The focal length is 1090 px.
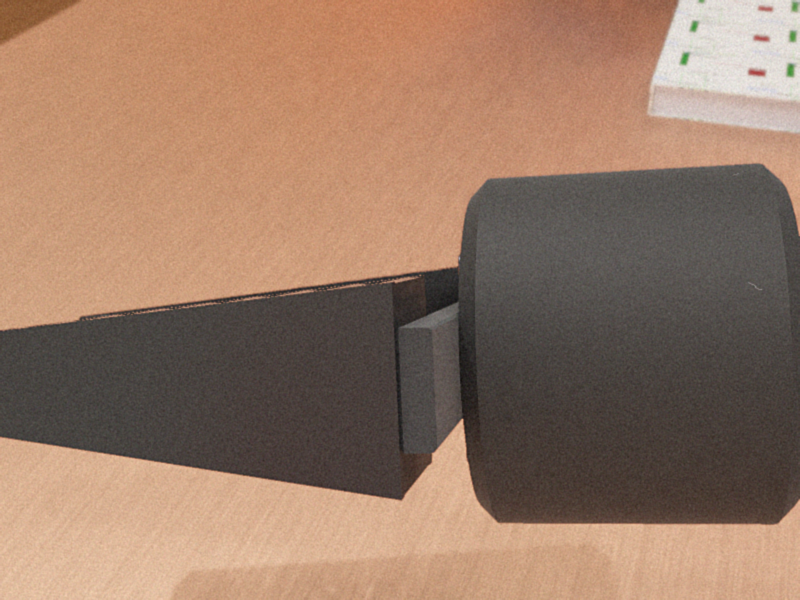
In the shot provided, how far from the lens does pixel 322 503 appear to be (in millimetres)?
347

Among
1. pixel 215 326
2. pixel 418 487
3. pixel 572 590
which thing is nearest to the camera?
pixel 215 326

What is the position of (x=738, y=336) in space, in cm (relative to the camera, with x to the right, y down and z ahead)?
(6.0, 0.6, 19.3)

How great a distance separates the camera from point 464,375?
0.673ft

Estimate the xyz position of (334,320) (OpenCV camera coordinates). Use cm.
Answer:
(-1.1, 0.3, 18.1)

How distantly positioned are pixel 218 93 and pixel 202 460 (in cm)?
46.4

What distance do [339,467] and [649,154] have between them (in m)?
0.42

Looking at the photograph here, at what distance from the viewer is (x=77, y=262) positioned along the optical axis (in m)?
0.47

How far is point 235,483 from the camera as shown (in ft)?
1.17

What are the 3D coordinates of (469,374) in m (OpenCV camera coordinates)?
(0.013, 0.014, 0.204)

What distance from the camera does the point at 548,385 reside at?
20.0cm

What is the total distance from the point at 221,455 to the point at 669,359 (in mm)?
82

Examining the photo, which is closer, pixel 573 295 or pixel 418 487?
pixel 573 295

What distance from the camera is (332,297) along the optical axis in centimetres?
18.1

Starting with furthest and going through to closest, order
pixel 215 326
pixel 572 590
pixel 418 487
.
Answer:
pixel 418 487
pixel 572 590
pixel 215 326

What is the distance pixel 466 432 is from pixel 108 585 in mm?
158

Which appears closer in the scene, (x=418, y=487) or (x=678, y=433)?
(x=678, y=433)

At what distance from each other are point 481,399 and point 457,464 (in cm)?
16.4

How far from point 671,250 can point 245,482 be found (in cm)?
19.7

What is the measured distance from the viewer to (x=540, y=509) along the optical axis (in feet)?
0.71

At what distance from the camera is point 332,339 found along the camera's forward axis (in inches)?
7.16

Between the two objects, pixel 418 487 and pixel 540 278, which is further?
pixel 418 487

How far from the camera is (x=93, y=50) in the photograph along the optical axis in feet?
2.26
